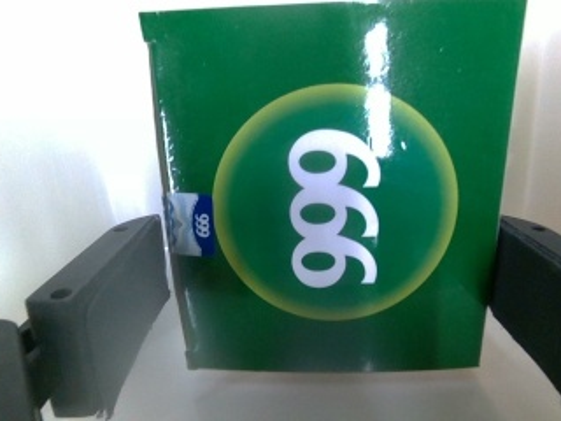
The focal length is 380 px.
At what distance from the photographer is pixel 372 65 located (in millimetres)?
68

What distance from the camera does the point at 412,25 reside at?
2.60 inches

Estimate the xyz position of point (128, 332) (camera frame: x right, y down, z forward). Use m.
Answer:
(-0.031, 0.025, 0.078)

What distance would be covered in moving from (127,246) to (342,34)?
59 mm

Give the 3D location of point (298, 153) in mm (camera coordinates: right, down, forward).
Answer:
(4, -11, 74)

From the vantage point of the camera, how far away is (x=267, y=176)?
0.075 meters

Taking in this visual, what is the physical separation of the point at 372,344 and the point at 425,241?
1.02 inches

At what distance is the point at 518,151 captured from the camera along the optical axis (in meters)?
0.161

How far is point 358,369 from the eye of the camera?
0.280 ft

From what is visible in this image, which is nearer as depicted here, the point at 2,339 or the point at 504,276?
the point at 2,339

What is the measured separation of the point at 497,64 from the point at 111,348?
89 mm

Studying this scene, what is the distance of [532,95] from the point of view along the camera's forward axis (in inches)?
6.10

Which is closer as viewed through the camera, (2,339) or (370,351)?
(2,339)

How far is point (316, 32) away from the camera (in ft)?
0.221

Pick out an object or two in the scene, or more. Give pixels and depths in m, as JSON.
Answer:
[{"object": "green box", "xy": [330, 192], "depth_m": 0.075}]

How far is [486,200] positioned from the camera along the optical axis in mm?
76

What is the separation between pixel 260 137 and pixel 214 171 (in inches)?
0.45
